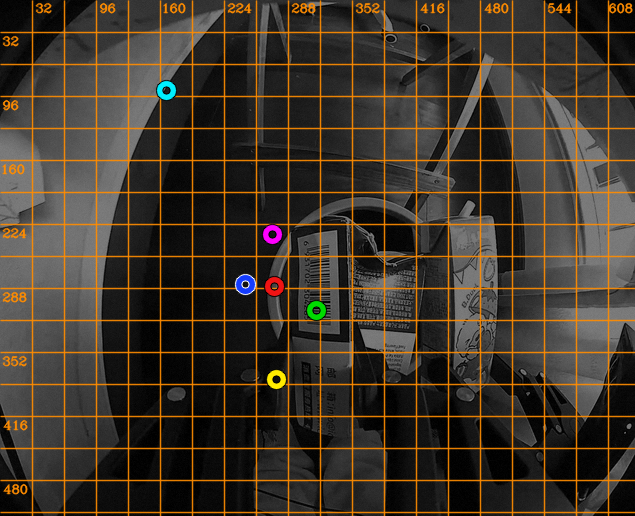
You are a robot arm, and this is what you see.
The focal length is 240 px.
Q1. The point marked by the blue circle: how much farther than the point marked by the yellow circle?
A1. 440 mm

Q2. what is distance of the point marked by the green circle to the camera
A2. 97 mm

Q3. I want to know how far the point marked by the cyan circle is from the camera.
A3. 260 mm

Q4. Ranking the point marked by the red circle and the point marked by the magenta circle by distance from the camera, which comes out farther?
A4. the point marked by the magenta circle

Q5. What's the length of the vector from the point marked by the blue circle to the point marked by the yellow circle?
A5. 462 mm

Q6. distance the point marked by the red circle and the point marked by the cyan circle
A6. 369 mm

